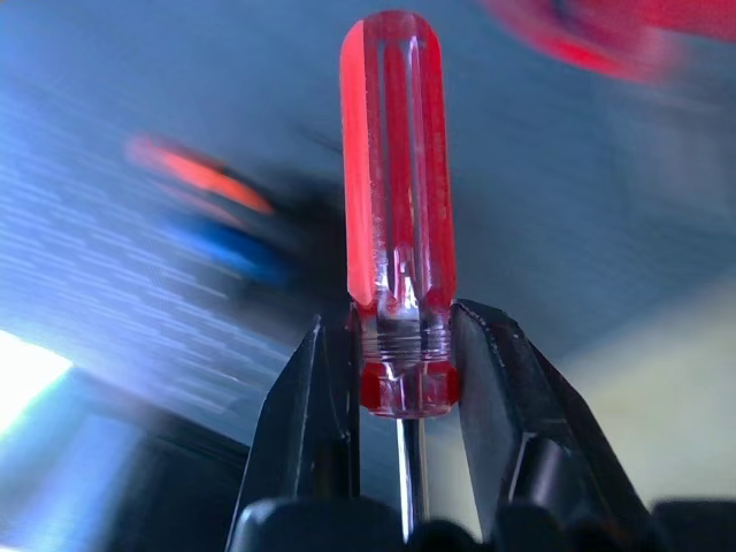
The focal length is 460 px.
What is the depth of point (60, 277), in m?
0.353
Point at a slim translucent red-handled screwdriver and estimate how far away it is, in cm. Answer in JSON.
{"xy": [395, 140], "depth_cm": 10.1}
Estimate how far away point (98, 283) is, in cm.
35.7
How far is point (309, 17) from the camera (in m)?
0.227
